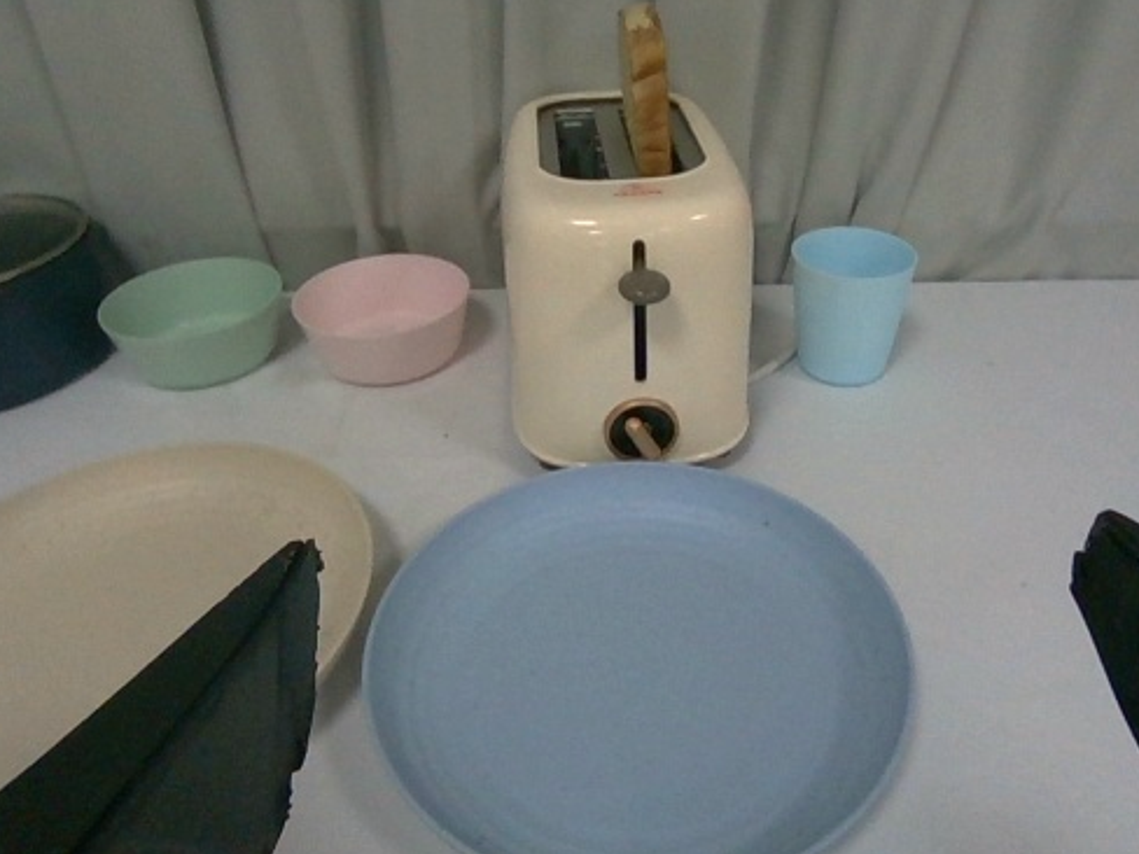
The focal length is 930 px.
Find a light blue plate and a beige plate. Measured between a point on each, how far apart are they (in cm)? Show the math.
Light blue plate: pixel (638, 663), depth ≈ 40.6 cm
Beige plate: pixel (75, 619), depth ≈ 43.3 cm
Gap in the image plane ≈ 26.3 cm
Depth gap = 43.3 - 40.6 = 2.7 cm
Straight-line distance = √(gap in the image plane² + depth gap²) = √(26.3² + 2.7²) = 26.4 cm
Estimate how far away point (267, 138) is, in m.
0.649
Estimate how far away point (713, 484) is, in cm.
48.2
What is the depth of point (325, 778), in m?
0.366
